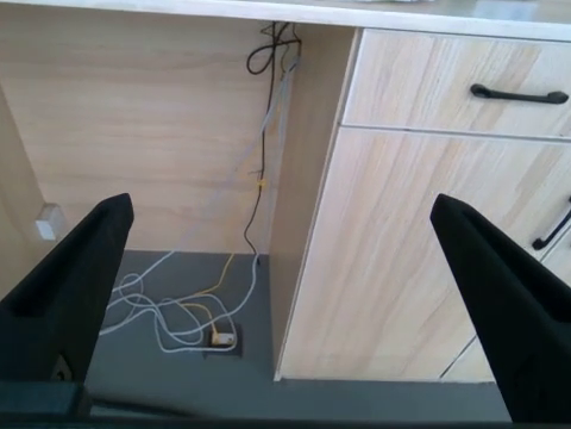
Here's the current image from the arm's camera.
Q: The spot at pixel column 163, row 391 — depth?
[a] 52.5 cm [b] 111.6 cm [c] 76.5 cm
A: [b] 111.6 cm
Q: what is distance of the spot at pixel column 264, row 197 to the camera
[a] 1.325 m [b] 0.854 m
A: [a] 1.325 m
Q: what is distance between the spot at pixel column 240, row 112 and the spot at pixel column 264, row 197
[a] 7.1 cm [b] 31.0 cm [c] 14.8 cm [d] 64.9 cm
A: [b] 31.0 cm
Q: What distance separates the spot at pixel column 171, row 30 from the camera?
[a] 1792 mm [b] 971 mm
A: [b] 971 mm
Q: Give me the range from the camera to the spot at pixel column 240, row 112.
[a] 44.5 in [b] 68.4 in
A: [a] 44.5 in
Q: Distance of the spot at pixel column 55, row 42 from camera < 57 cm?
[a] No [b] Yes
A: [a] No
